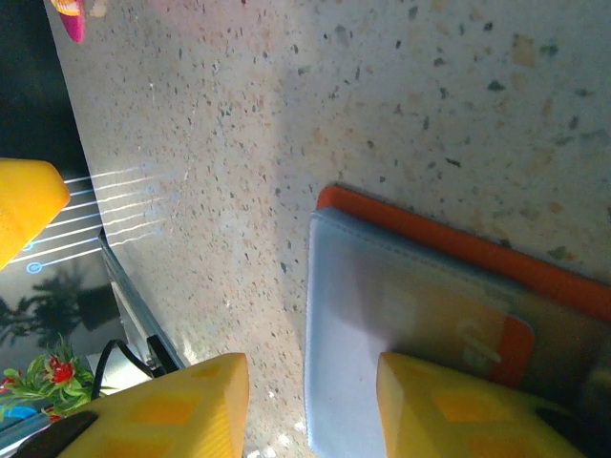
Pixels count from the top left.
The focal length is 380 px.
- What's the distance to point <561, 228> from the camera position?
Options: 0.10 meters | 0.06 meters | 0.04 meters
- 0.06 meters
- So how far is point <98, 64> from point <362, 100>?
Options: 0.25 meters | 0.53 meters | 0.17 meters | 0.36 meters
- 0.25 meters
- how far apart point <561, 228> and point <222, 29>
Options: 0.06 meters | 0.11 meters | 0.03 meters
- 0.11 meters
